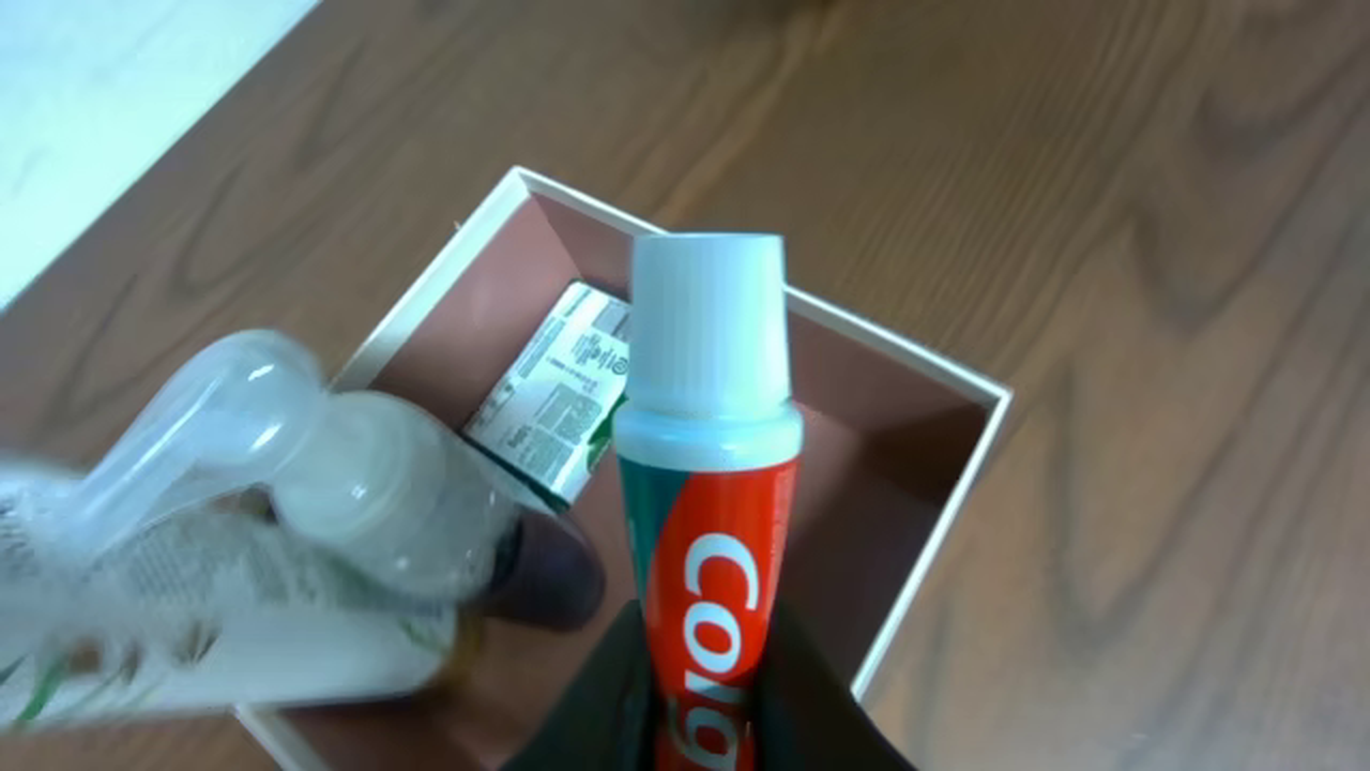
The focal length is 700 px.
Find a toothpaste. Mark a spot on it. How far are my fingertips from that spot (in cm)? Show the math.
Where the fingertips would meet: pixel (684, 632), depth ≈ 9.5 cm
Toothpaste: pixel (707, 425), depth ≈ 6.7 cm
Forward = object depth - fingertip depth = 6.7 - 9.5 = -2.8 cm
Right of the fingertips ≈ 0.3 cm
Down from the fingertips ≈ -3.0 cm
Distance = √(forward² + right² + down²) = √((-2.8)² + 0.3² + (-3.0)²) = 4.1 cm
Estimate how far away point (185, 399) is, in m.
0.145
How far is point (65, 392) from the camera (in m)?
0.378
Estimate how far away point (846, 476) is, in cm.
27.6
